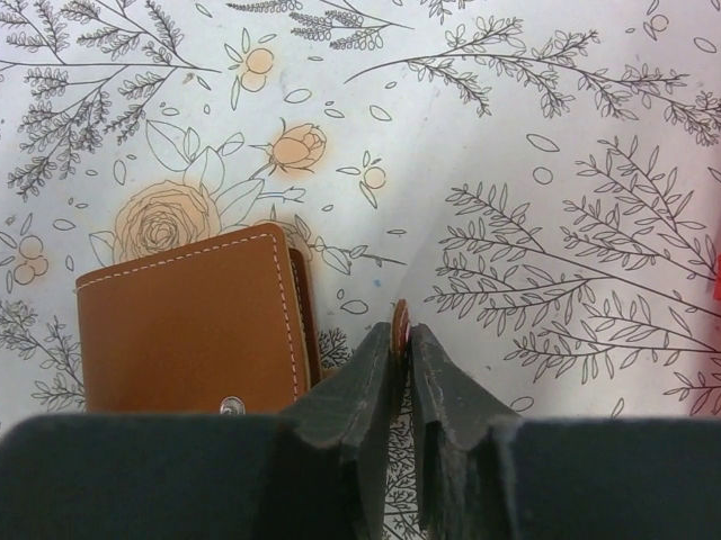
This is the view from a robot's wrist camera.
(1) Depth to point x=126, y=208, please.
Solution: It's 18.1 cm away.
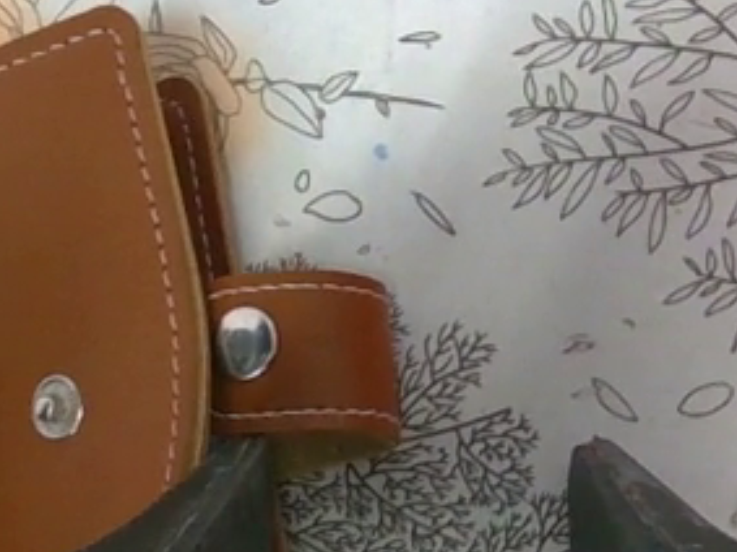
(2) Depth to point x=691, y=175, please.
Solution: It's 15.4 cm away.
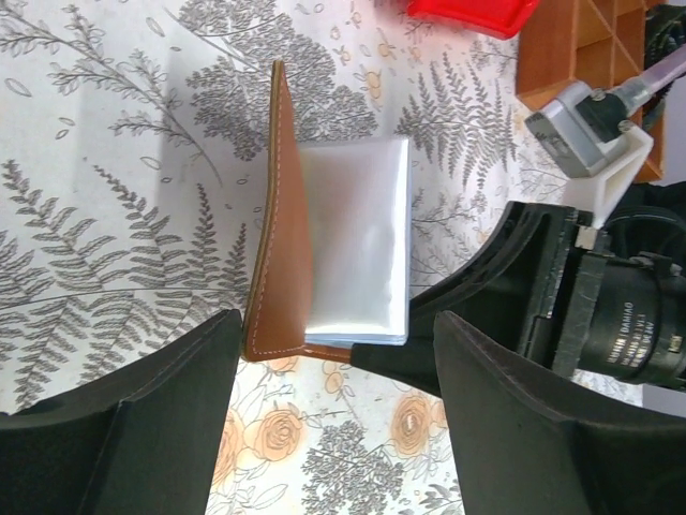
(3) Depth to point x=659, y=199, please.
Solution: It's 55.3 cm away.
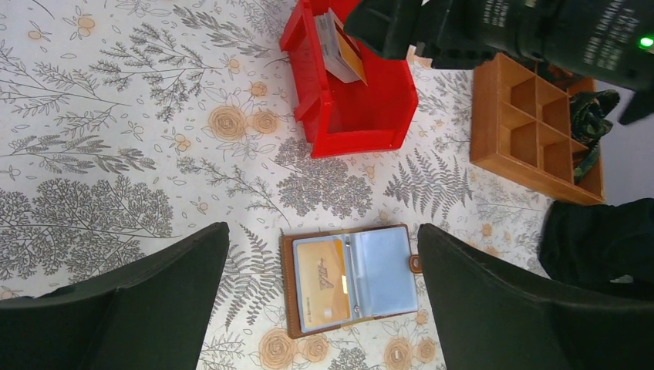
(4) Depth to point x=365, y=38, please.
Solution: It's 25.3 cm away.
